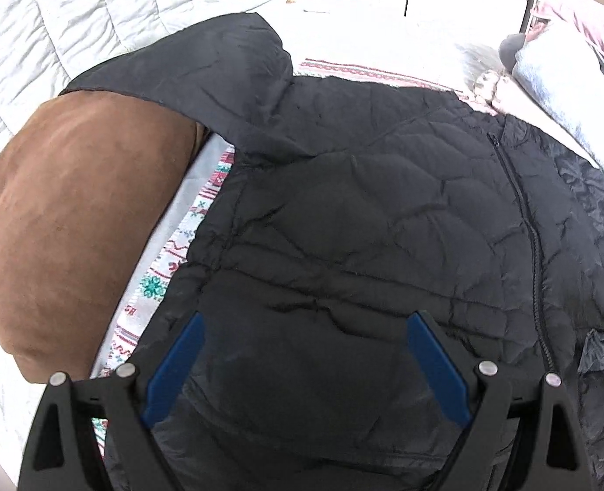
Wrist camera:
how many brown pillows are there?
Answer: there's one brown pillow.
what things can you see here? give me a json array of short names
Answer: ["black quilted jacket", "brown pillow", "patterned fabric", "white quilted bedding", "light blue pillow", "pink fabric", "gripper fingers"]
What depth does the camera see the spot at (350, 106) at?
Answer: Close to 27.4 centimeters.
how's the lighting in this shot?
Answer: it's bright, with the white bedding near the top looking washed out.
